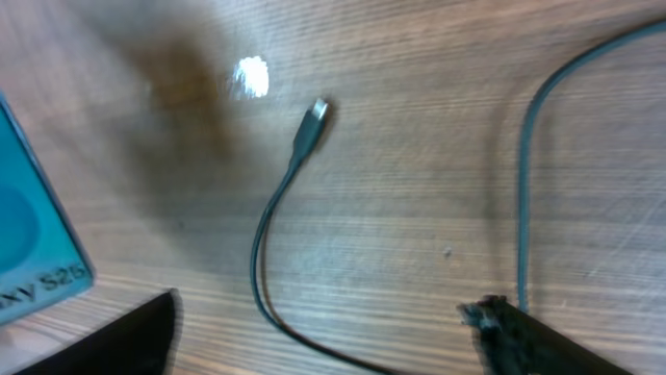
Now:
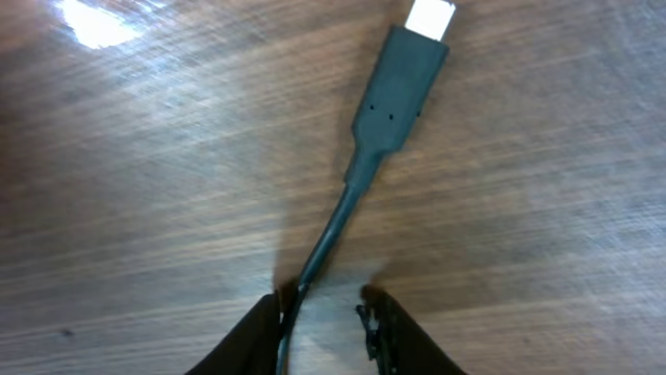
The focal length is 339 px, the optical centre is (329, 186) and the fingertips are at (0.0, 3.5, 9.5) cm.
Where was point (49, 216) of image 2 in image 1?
[187, 163]
